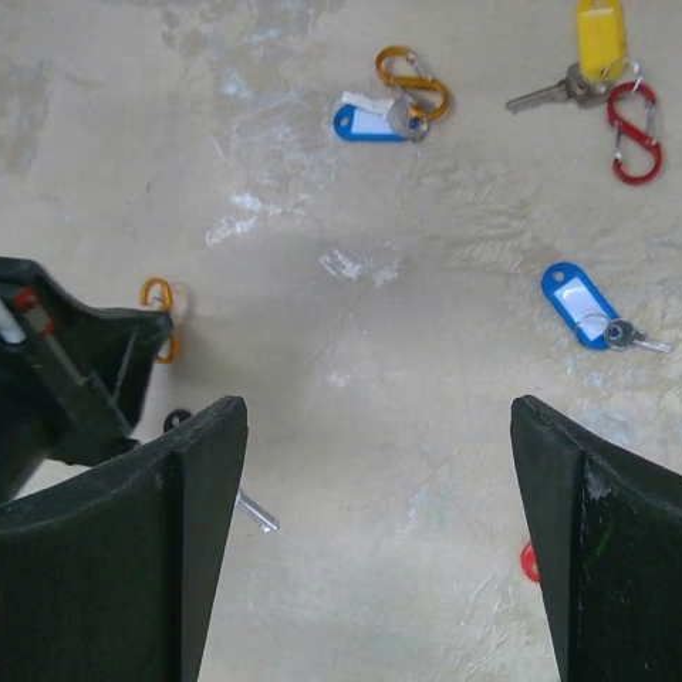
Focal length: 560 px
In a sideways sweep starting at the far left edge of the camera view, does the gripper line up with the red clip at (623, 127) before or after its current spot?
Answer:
After
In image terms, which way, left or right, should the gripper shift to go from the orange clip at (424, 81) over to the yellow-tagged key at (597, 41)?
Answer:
Right
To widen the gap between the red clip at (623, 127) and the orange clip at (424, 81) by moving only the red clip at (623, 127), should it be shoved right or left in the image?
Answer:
Right
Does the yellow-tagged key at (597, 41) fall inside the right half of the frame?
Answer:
Yes
